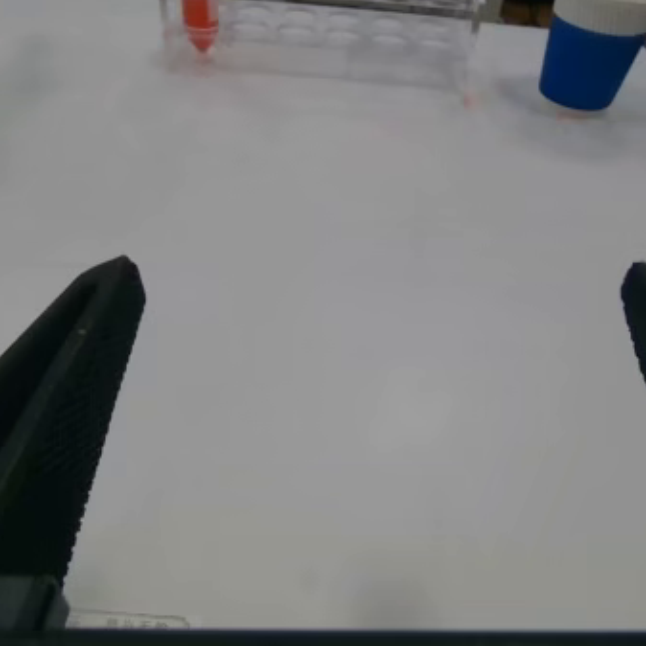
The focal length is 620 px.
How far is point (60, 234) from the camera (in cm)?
33.9
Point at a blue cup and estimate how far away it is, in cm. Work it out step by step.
Position in the image: (606, 4)
Edges: (550, 31), (641, 47)
Size in the image = sqrt((641 - 550)^2 + (47 - 31)^2) = 92 px
Real size ≈ 6.5 cm
Depth = focal length * real size / size in the image = 620 * 6.5 / 92 = 43.8 cm
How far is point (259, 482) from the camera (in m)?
0.245
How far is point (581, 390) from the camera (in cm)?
29.2
